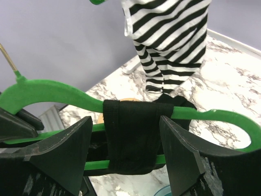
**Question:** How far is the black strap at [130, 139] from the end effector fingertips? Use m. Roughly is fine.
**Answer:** 0.03

